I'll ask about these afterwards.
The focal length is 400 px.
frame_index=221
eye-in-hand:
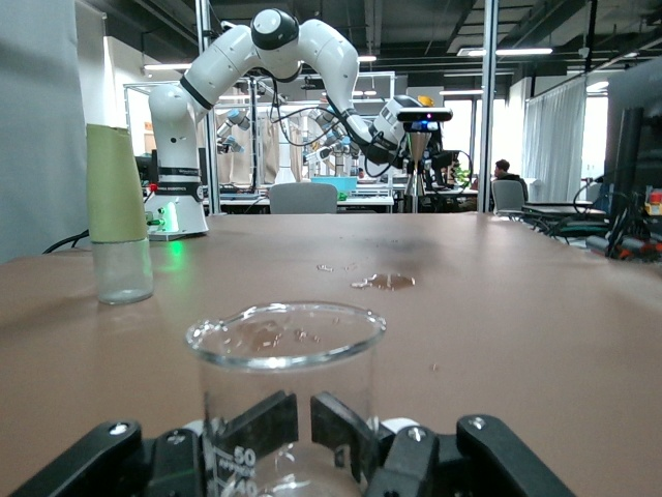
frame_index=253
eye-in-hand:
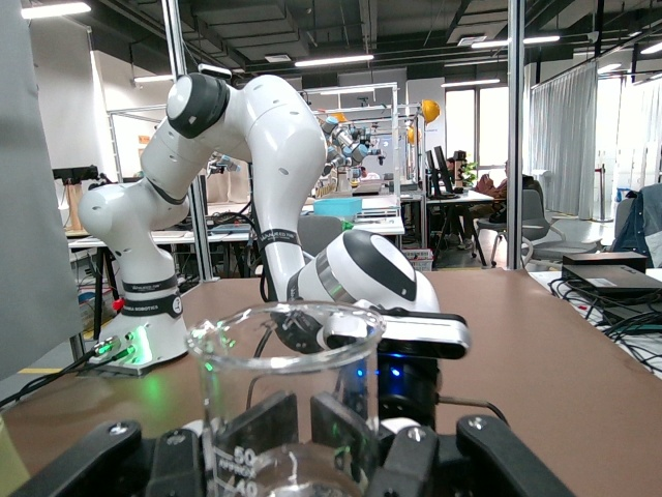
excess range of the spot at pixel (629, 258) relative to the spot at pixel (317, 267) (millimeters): 811
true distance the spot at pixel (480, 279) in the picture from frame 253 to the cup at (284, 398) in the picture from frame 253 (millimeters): 1328
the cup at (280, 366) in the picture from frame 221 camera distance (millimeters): 91
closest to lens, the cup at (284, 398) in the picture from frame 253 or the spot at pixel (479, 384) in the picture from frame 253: cup at (284, 398) in the picture from frame 253
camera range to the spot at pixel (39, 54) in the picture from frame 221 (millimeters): 1564
